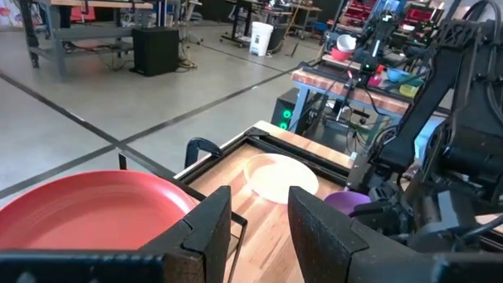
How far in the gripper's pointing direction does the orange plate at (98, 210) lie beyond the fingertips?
16.4 centimetres
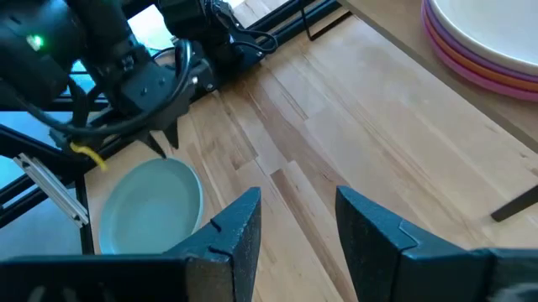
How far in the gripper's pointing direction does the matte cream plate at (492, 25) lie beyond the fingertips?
13.8 centimetres
